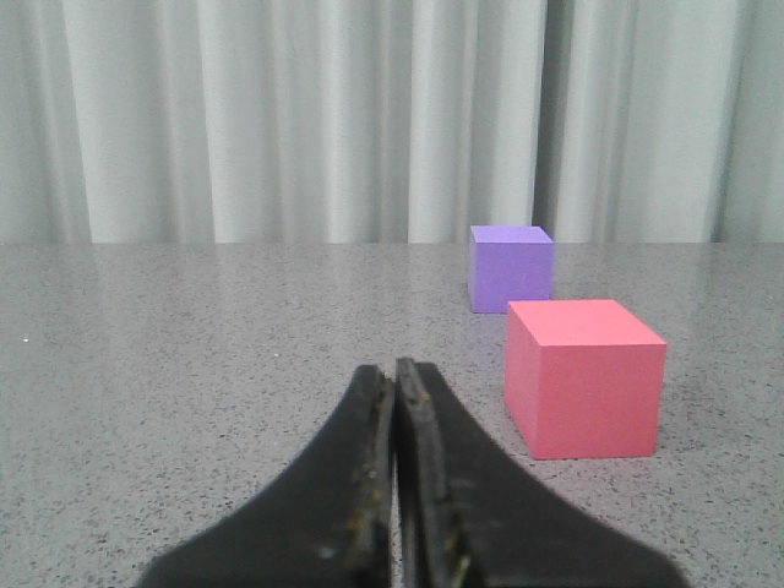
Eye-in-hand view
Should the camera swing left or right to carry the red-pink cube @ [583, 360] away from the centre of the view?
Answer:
Left
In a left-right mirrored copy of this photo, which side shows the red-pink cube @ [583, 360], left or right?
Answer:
Left
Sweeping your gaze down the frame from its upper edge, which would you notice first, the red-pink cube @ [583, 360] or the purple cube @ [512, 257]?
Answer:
The purple cube
